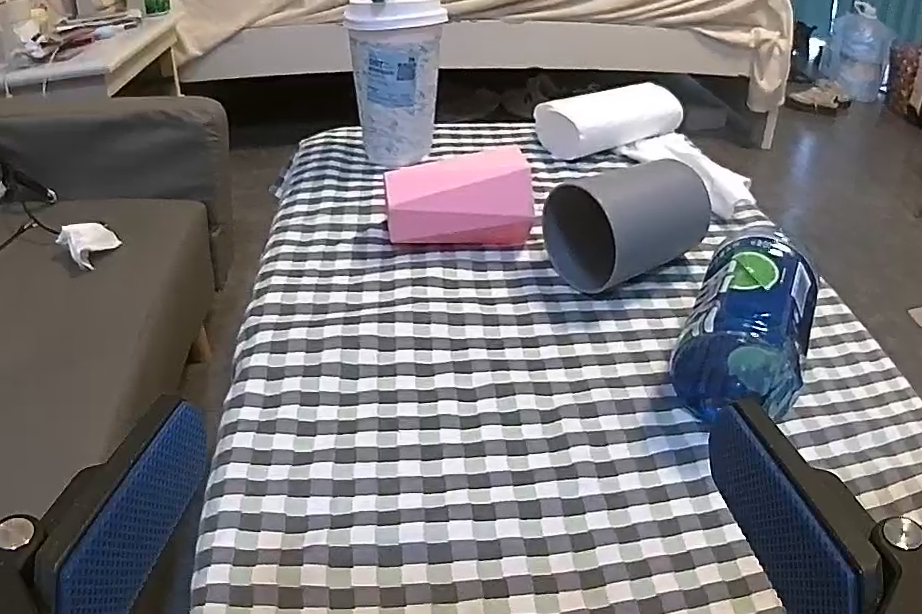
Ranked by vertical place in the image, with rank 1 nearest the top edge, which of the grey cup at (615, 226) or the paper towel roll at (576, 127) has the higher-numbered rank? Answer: the grey cup
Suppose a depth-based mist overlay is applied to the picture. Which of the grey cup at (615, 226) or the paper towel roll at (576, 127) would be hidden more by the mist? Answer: the paper towel roll
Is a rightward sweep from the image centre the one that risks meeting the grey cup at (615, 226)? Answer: yes
